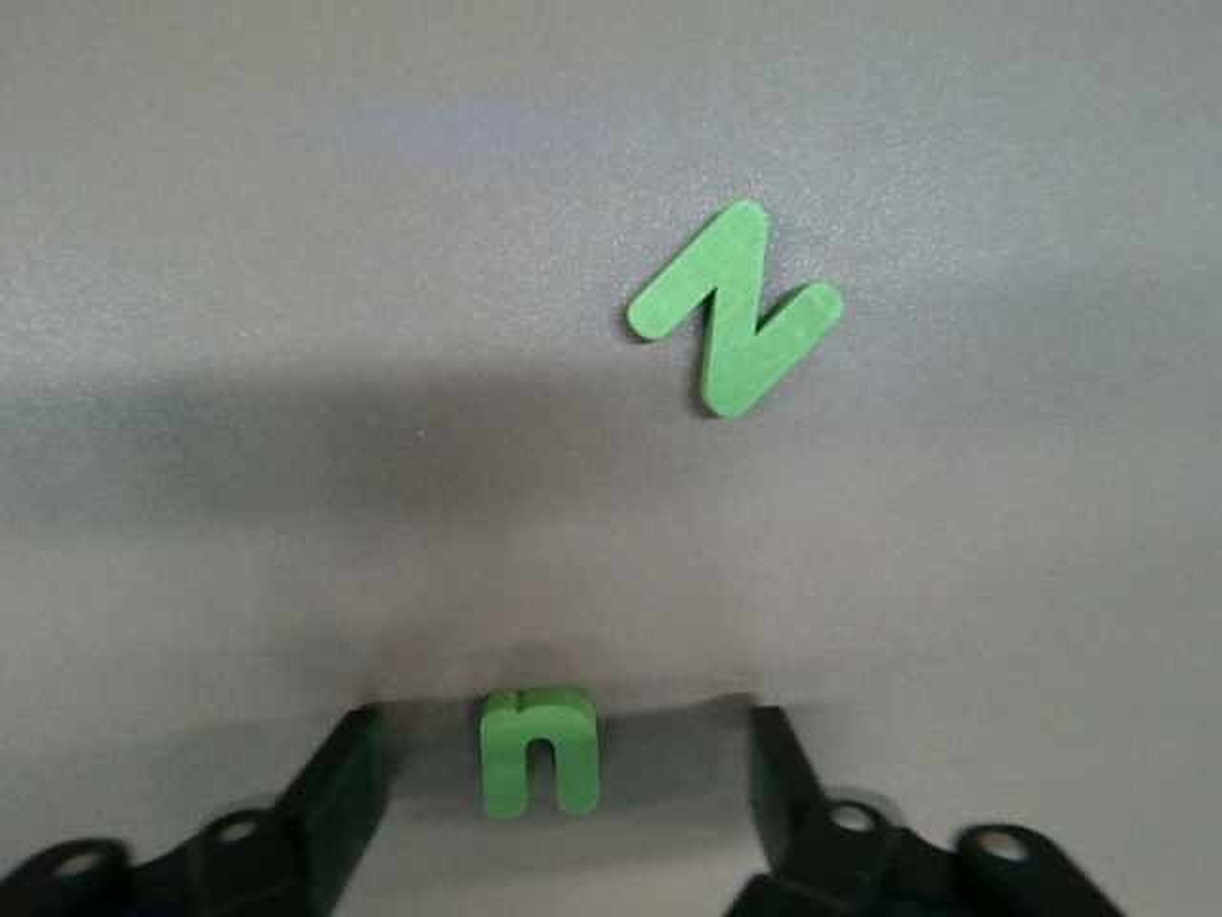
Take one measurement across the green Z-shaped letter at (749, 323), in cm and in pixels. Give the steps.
Actual span ≈ 2.9 cm
Opposite edges: (682, 252), (791, 367)
Span in pixels = √((791 - 682)² + (367 - 252)²) = 158 px
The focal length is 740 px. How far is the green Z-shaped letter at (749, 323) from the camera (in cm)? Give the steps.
Depth = focal length × actual span / span in pixels = 740 × 2.9 / 158 = 13.6 cm
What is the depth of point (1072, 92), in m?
0.14
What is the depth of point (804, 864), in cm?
9.5
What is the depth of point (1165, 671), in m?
0.16
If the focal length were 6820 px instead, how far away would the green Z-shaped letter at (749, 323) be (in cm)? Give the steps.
Depth = focal length × actual span / span in pixels = 6820 × 2.9 / 158 = 125.2 cm
